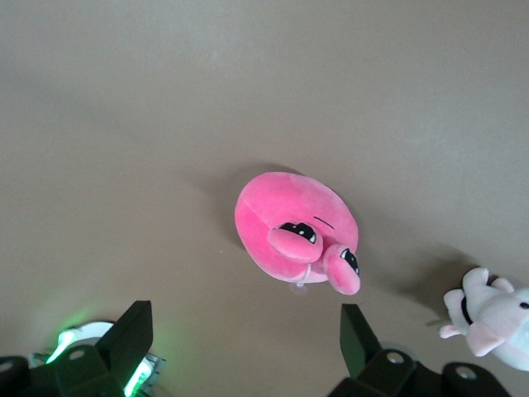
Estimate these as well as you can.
To line up on the pink toy at (x=298, y=231), the camera view shows the gripper should go up.
The lateral shift required before the jaws line up with the pink toy at (x=298, y=231) is 5cm right.
Along the camera's viewing axis, the pink toy at (x=298, y=231) is 37cm out.
